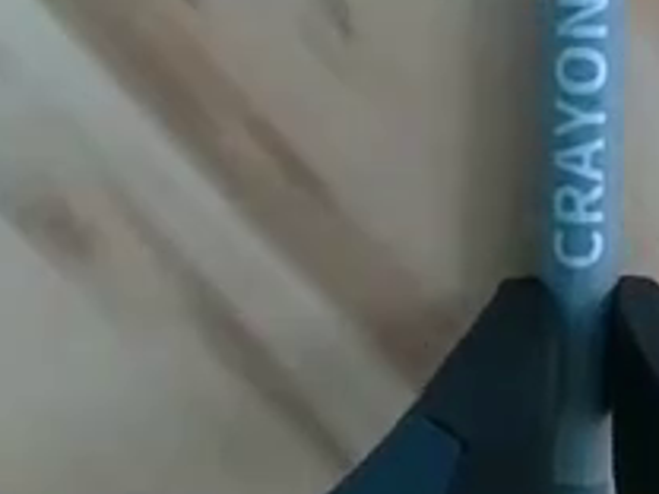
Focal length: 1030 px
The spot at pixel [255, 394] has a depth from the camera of 11.8 centimeters.
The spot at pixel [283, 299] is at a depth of 11.4 centimeters.
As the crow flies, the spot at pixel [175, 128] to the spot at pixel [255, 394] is 3.1 centimeters.
